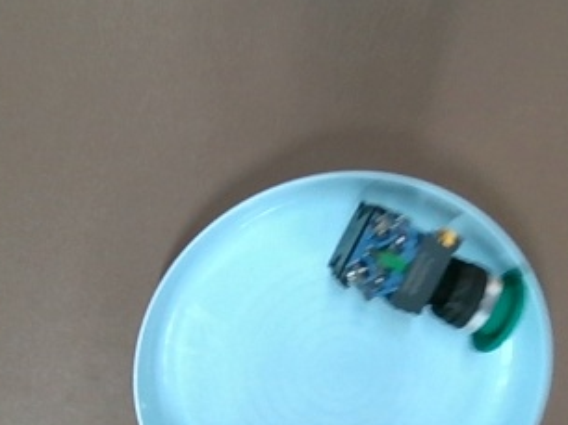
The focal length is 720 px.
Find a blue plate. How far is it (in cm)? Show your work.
Pixel: (268, 362)
Edges: (157, 289), (543, 409)
Apparent size = sqrt((543 - 157)^2 + (409 - 289)^2) = 404 px
Actual size ≈ 18.4 cm
Depth = focal length * actual size / apparent size = 720 * 18.4 / 404 = 32.8 cm
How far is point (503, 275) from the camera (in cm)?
30.8
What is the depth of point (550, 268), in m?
0.333
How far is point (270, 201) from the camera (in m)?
0.300
